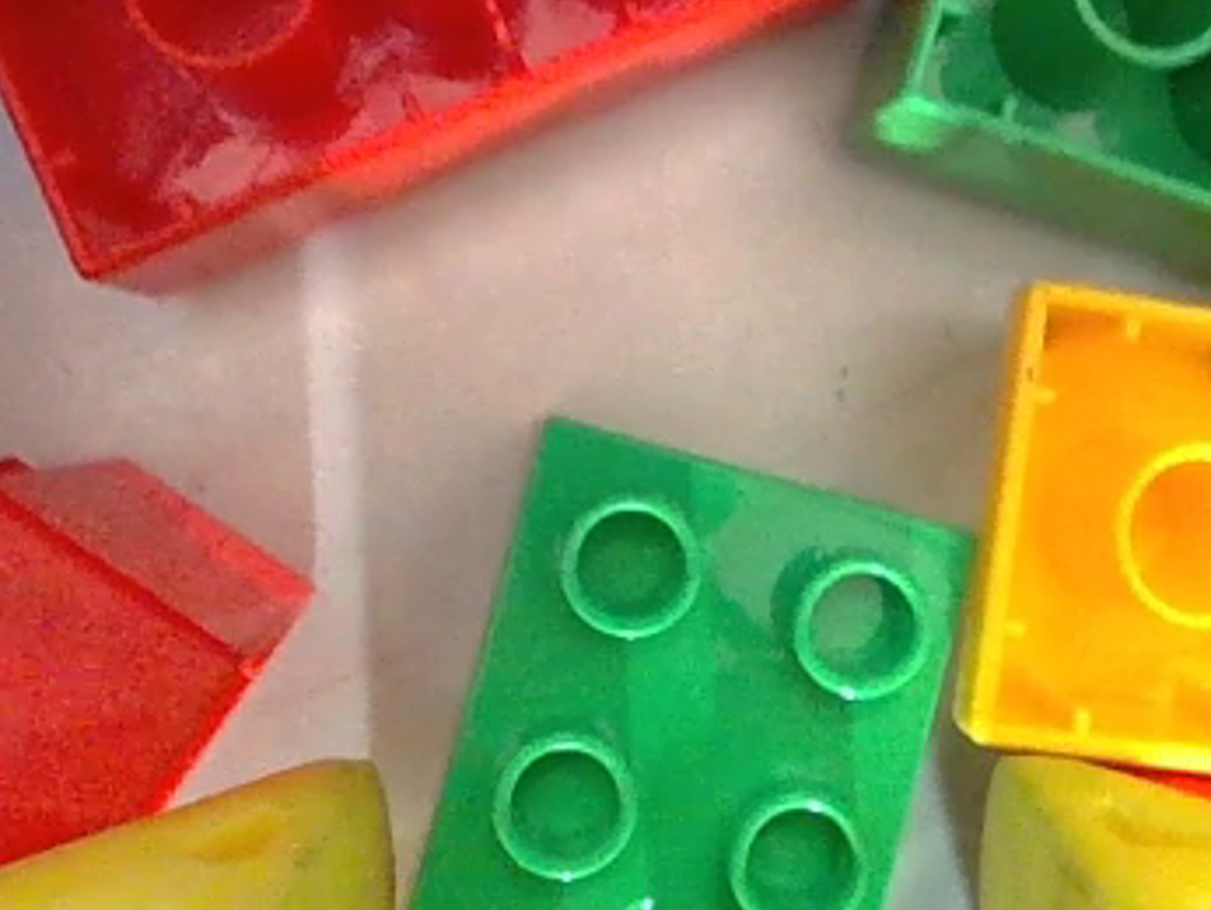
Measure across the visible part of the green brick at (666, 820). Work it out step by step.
Real size ≈ 3.0 cm
Edges: (452, 762), (891, 882)
Apparent size = sqrt((891 - 452)^2 + (882 - 762)^2) = 455 px
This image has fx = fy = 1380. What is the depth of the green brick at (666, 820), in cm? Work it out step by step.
Depth = focal length * real size / apparent size = 1380 * 3.0 / 455 = 9.1 cm
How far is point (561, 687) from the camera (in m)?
0.090
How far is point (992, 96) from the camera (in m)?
0.113
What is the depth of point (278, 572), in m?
0.106
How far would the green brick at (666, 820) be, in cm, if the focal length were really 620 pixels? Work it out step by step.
Depth = focal length * real size / apparent size = 620 * 3.0 / 455 = 4.1 cm
